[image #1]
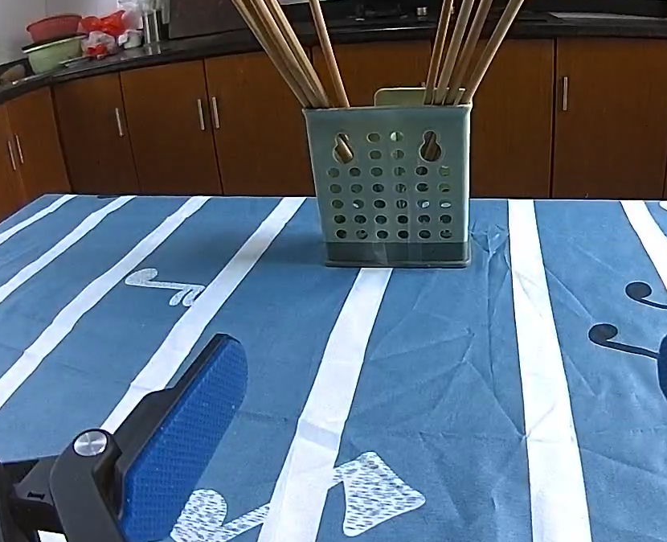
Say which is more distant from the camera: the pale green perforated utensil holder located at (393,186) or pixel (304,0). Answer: pixel (304,0)
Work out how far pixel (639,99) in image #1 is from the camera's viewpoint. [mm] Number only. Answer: 1277
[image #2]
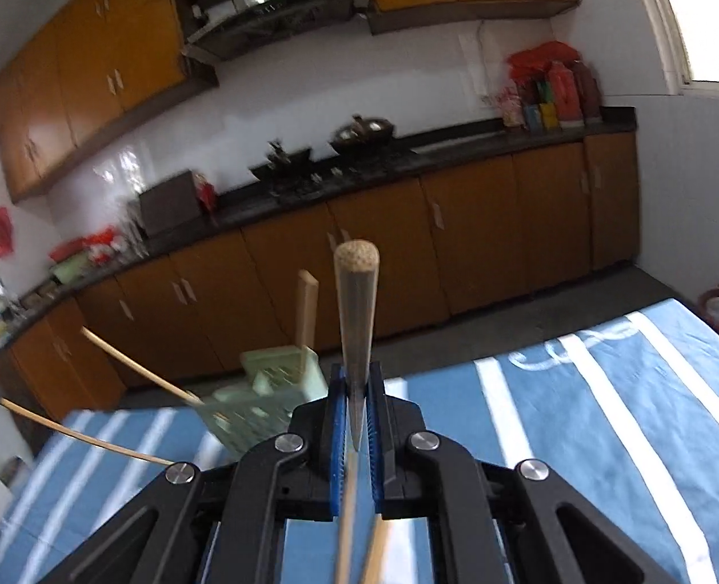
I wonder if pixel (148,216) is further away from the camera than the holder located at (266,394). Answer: yes
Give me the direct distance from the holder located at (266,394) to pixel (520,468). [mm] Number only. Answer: 264
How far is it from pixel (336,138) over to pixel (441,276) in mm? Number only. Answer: 777
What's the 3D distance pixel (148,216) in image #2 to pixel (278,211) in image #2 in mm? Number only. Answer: 1073
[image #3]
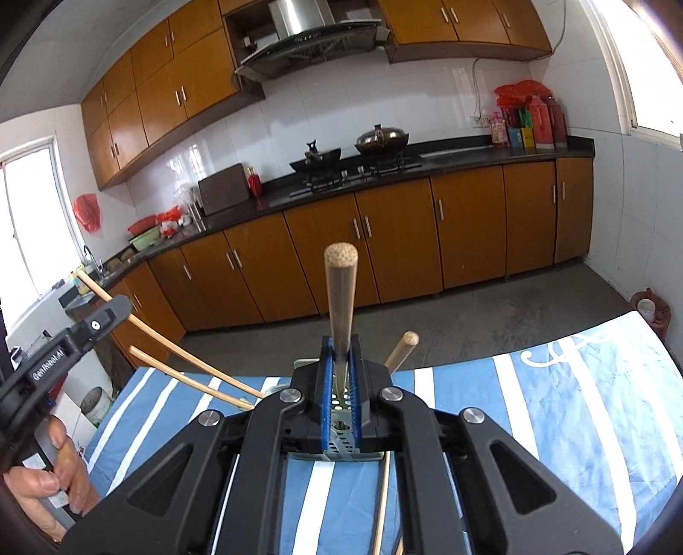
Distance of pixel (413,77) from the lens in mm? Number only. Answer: 1343
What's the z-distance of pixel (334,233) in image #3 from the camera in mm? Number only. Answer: 1350
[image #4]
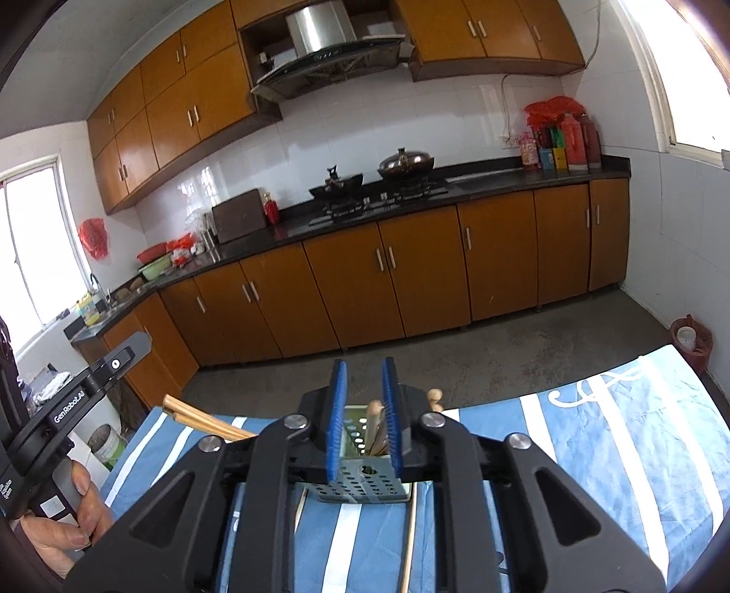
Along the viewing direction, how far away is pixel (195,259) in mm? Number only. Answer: 1772
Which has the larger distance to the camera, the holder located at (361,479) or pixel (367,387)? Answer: pixel (367,387)
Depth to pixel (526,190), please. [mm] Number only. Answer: 1131
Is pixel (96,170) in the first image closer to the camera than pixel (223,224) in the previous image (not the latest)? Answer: no
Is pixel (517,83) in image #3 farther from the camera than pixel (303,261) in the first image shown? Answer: yes
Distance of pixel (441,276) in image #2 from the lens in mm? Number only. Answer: 1519
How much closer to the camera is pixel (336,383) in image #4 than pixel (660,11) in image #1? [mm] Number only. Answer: 1423
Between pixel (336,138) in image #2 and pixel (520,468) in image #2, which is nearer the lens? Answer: pixel (520,468) in image #2
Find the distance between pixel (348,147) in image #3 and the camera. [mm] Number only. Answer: 1635
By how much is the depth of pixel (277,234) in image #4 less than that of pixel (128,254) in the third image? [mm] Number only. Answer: 249
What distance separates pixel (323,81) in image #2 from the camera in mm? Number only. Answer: 1646
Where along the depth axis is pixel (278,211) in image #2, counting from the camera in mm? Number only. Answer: 1374
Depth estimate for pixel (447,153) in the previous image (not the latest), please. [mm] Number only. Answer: 1466
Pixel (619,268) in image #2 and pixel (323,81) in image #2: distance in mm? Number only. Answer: 1930
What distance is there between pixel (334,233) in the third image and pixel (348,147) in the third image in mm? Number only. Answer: 715
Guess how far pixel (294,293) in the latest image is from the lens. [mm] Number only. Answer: 1476
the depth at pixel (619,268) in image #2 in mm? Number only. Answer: 1583
